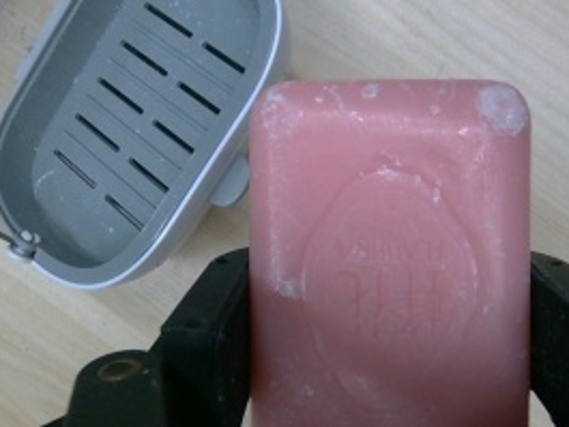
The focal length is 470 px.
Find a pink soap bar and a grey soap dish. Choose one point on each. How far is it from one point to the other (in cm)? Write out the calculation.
Pink soap bar: pixel (389, 247), depth ≈ 8.1 cm
Grey soap dish: pixel (95, 97), depth ≈ 17.7 cm
Gap in the image plane ≈ 11.8 cm
Depth gap = 17.7 - 8.1 = 9.6 cm
Straight-line distance = √(gap in the image plane² + depth gap²) = √(11.8² + 9.6²) = 15.2 cm
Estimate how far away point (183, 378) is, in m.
0.07
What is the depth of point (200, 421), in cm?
7.3
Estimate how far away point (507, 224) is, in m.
0.08
